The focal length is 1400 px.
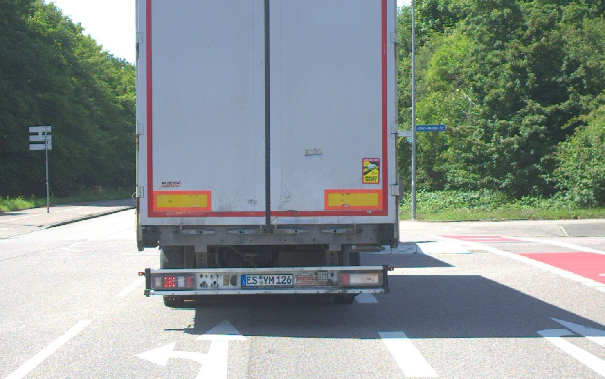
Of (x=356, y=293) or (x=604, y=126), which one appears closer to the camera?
(x=356, y=293)

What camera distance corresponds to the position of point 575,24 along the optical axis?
2145 inches

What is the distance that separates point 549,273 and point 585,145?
85.9ft

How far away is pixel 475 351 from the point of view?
12.2 metres

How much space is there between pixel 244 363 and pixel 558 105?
39741mm

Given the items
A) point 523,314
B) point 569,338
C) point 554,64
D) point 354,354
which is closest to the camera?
point 354,354

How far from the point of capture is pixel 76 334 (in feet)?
43.9

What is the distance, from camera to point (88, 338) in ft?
42.9

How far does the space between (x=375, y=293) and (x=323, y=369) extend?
2.46 meters

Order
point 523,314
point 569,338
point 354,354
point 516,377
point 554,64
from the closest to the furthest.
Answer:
1. point 516,377
2. point 354,354
3. point 569,338
4. point 523,314
5. point 554,64

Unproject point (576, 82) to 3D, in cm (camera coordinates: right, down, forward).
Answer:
(962, -373, 4938)

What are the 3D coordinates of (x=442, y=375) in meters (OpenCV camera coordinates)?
(1.07, 1.42, 10.78)

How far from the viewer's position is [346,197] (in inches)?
516

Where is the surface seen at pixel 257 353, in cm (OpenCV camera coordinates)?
(-40, 144, 1239)

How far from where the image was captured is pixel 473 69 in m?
52.2

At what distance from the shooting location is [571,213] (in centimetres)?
4310

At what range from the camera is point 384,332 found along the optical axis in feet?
44.3

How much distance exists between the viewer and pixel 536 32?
50.5m

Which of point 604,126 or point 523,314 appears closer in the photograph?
point 523,314

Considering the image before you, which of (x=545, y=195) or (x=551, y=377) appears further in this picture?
(x=545, y=195)

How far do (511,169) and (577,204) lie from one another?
24.2 feet

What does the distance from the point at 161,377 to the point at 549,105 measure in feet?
130

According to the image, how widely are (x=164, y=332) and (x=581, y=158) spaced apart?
33818 mm
